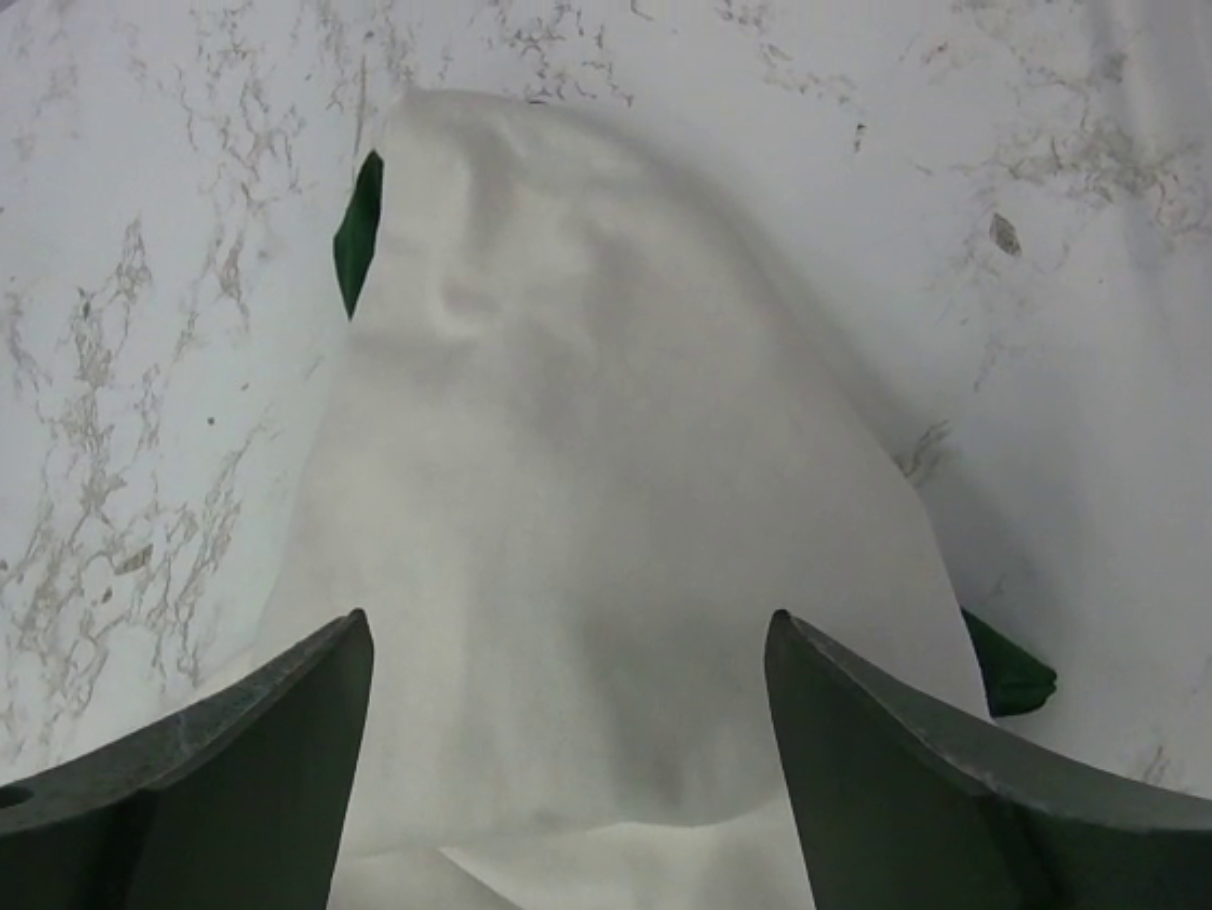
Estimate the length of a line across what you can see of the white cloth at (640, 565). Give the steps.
Actual size: about 17.2 cm
Edge pixels: (284, 565), (940, 565)
Size in pixels = 940 - 284 = 656 px
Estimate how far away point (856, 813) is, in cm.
10.4
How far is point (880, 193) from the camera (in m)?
0.24
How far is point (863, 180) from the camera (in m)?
0.25
